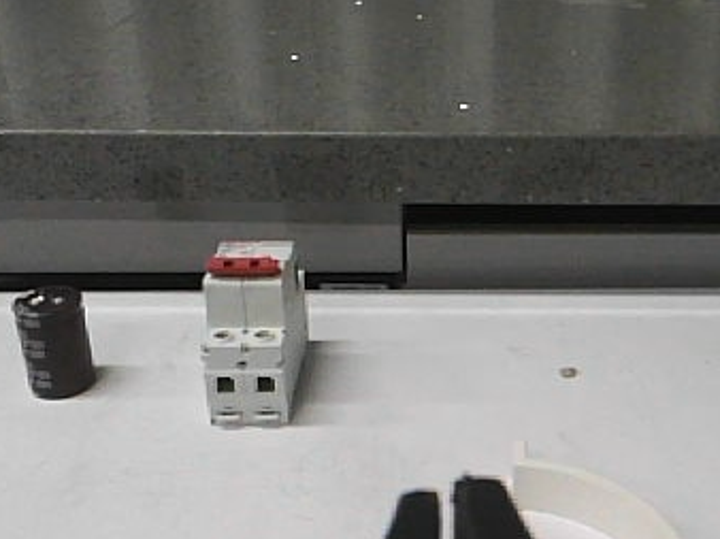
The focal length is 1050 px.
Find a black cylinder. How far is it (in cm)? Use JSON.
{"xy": [50, 314], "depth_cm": 47.7}
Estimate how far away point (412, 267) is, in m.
0.592
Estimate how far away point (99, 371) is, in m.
0.516
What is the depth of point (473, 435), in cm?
46.4
